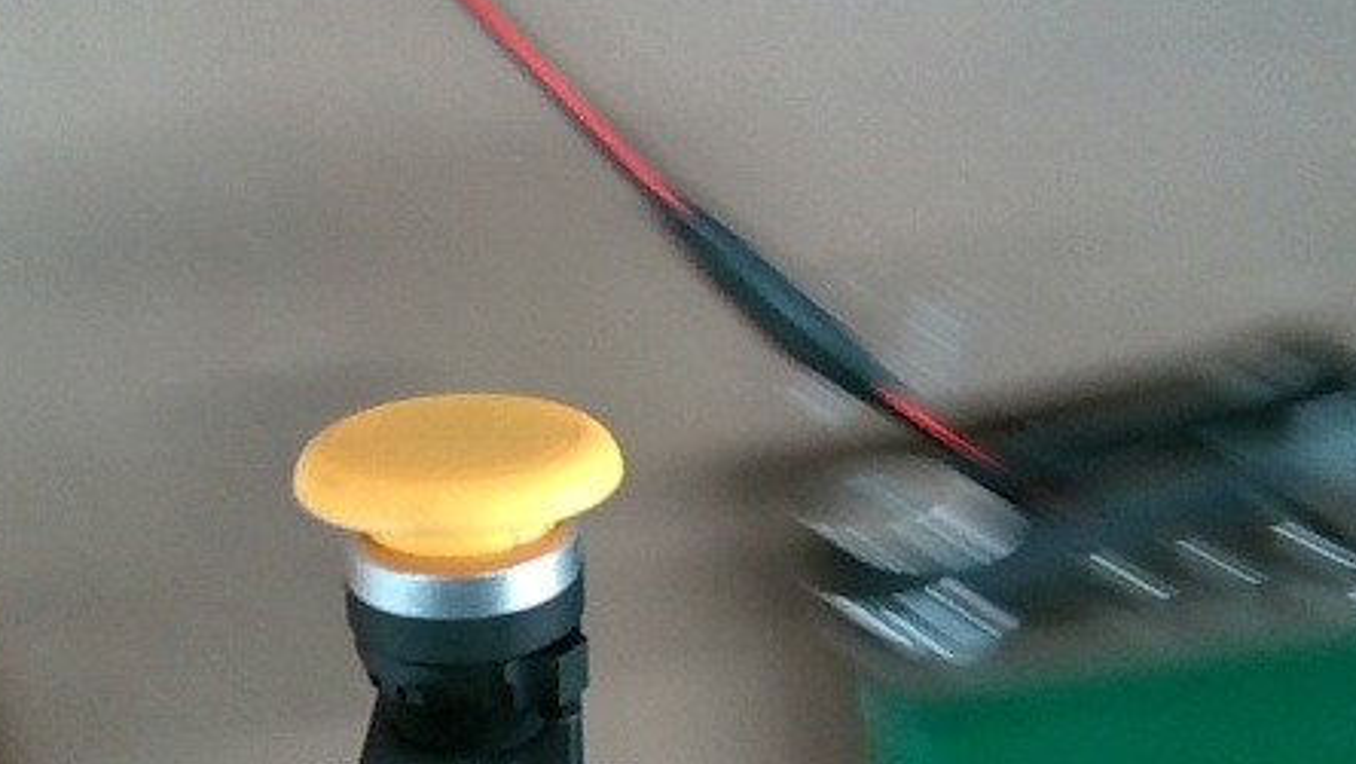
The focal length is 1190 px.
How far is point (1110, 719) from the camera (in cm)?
18.7
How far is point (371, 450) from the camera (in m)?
0.142
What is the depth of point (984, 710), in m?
0.188
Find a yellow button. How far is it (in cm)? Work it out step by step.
Position in the image: (441, 472)
Edge pixels: (294, 475), (621, 475)
Span in the image = 621 - 294 = 327 px
True span ~ 3.8 cm
Distance from the camera = focal length * true span / span in the image = 1190 * 3.8 / 327 = 13.8 cm
